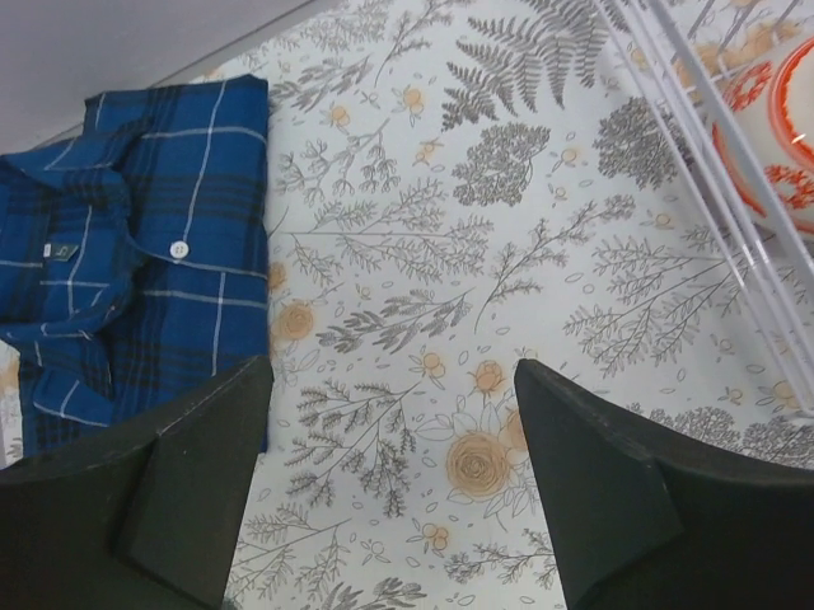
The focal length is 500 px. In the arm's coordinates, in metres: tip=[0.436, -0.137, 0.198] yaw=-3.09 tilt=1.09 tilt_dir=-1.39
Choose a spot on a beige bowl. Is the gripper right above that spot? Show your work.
Beige bowl: at (770, 98)
Going straight down, the gripper lands at: (463, 391)
Error right in the picture ≈ 0.160 m
Error up in the picture ≈ 0.138 m
Picture right, in the arm's axes = (cos(yaw), sin(yaw)) = (cos(-3.09), sin(-3.09)) = (-0.999, -0.052)
Picture up, in the arm's axes = (-sin(yaw), cos(yaw)) = (0.052, -0.999)
Move = error right * picture right + error up * picture up = 0.160 * (-0.999, -0.052) + 0.138 * (0.052, -0.999) = (-0.153, -0.146) m
Target = tip + move = (0.436, -0.137) + (-0.153, -0.146) = (0.283, -0.283) m
Distance to move = sqrt((-0.153)^2 + (-0.146)^2) = 0.211 m
Lined up (within 0.02 m)? 0.211 >= 0.02, so no
